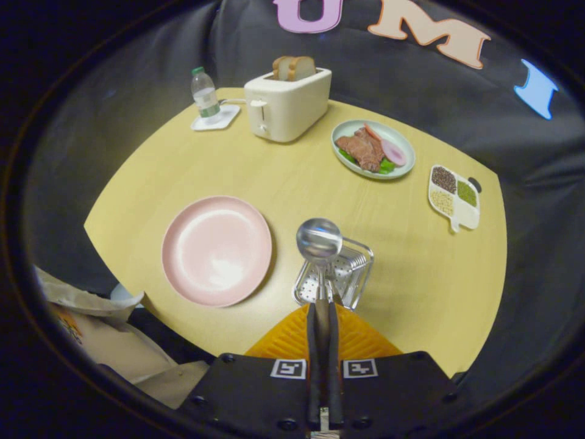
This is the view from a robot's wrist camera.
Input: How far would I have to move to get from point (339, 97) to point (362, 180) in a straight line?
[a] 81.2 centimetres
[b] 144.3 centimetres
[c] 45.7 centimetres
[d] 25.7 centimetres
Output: [c]
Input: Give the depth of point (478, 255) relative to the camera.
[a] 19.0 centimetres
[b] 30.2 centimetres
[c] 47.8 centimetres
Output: [b]
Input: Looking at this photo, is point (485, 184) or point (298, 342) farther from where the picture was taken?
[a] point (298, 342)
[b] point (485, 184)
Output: [b]
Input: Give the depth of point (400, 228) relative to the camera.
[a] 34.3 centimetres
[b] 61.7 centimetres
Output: [a]
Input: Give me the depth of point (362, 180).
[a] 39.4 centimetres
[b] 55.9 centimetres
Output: [a]
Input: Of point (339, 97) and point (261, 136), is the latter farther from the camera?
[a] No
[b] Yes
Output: [a]
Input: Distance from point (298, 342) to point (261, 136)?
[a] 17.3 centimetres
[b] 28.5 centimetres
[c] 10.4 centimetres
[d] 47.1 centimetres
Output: [d]
